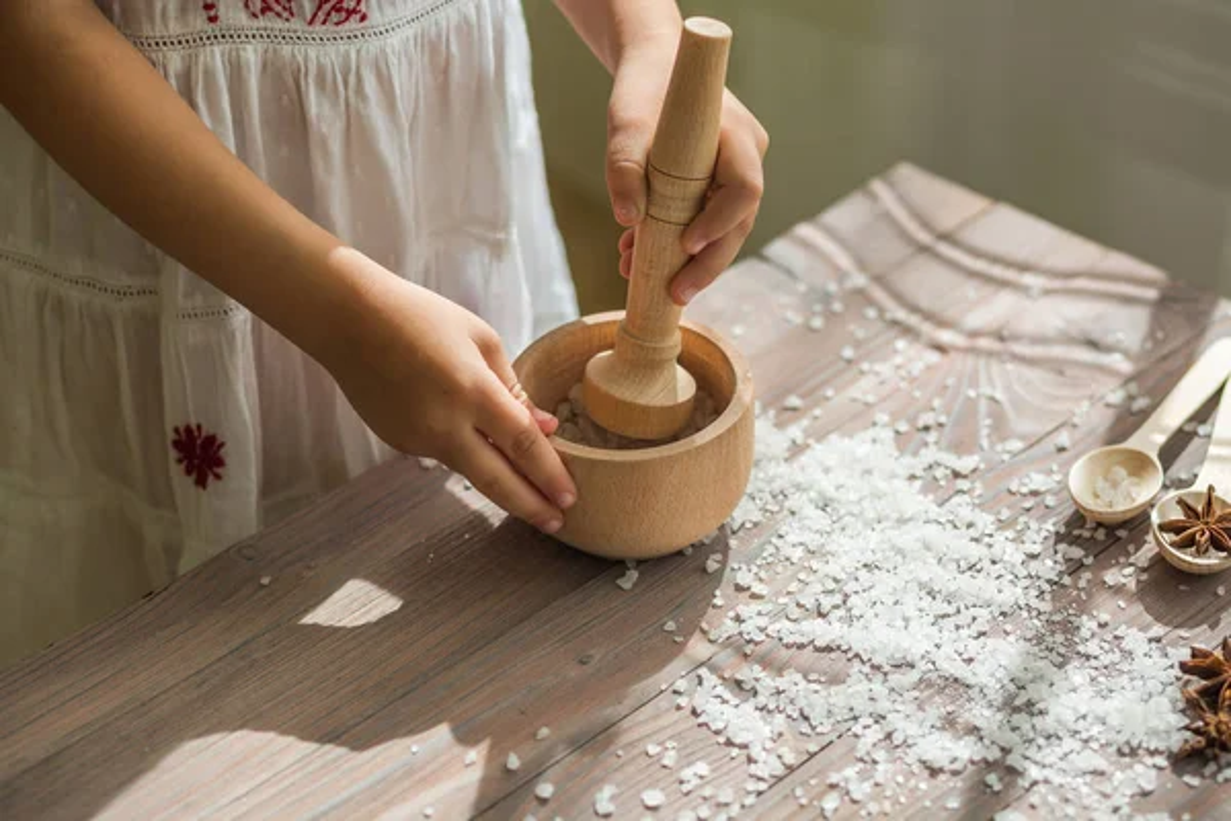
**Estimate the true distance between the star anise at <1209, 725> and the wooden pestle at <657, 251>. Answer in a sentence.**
The real-world distance between the star anise at <1209, 725> and the wooden pestle at <657, 251> is approximately 305 mm.

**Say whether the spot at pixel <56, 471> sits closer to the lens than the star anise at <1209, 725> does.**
No.

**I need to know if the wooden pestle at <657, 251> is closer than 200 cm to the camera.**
Yes.

